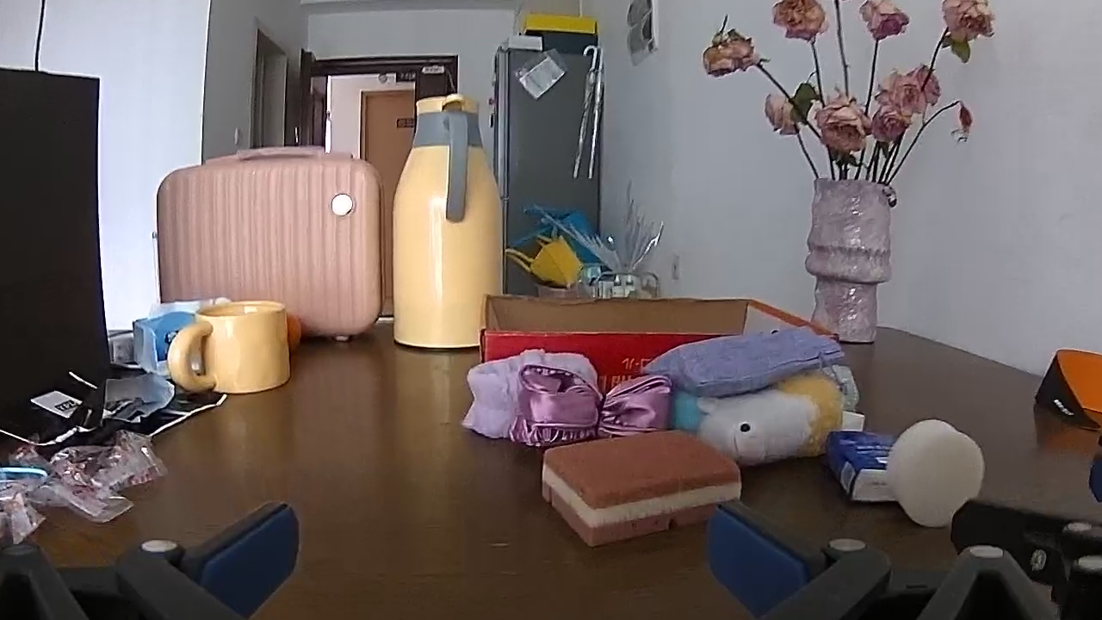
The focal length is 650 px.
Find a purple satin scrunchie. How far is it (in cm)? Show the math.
Position in the image: (563, 408)
Opposite edges: (517, 404), (667, 417)
Apparent size = sqrt((667 - 517)**2 + (417 - 404)**2) = 151 px
Real size ~ 10.4 cm
Depth = focal length * real size / apparent size = 650 * 10.4 / 151 = 44.8 cm
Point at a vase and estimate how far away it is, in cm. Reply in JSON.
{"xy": [851, 213], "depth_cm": 79.9}
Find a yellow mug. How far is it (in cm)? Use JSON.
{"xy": [238, 342], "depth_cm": 56.2}
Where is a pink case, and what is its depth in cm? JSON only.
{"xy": [248, 225], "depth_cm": 74.2}
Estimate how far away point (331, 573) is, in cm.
28.7
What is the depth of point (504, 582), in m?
0.287
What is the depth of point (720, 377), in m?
0.408
